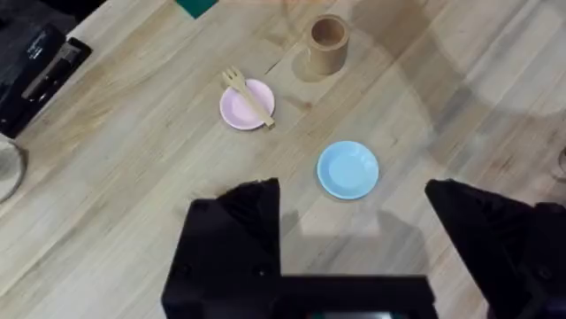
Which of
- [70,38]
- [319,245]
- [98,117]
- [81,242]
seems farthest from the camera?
[70,38]

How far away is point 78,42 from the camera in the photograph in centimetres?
52.0

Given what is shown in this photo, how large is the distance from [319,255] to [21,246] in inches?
15.92

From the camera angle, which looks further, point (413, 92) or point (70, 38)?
point (70, 38)

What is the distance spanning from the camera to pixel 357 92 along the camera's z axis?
0.46m

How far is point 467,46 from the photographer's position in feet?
1.54

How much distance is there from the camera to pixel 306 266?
1.314 ft

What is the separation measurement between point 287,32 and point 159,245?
0.36 meters

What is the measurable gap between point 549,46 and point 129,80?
2.041 ft

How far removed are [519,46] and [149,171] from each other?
55.8cm

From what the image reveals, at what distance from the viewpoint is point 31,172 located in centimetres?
47.1

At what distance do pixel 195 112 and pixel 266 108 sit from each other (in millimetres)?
108

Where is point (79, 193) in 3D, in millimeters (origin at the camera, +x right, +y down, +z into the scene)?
(-285, 43, 455)

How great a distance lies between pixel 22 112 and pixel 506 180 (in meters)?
0.69

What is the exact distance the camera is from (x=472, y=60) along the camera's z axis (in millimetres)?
463

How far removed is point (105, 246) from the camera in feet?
1.41

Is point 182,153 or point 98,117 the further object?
point 98,117

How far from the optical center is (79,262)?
1.399ft

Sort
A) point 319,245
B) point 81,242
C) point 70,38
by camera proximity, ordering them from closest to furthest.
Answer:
point 319,245 → point 81,242 → point 70,38

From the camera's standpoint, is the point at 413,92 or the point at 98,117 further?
the point at 98,117

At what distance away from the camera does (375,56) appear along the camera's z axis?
0.48m

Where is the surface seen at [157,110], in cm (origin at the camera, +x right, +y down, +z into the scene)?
(-18.4, -7.9, 48.4)

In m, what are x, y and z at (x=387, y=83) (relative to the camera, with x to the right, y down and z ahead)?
(0.155, -0.114, 0.464)
